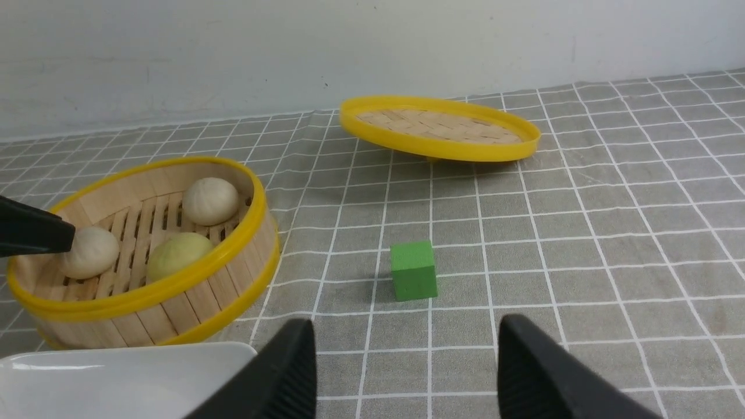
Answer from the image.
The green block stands 3.3 centimetres high.
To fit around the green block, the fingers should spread 3.4 centimetres.
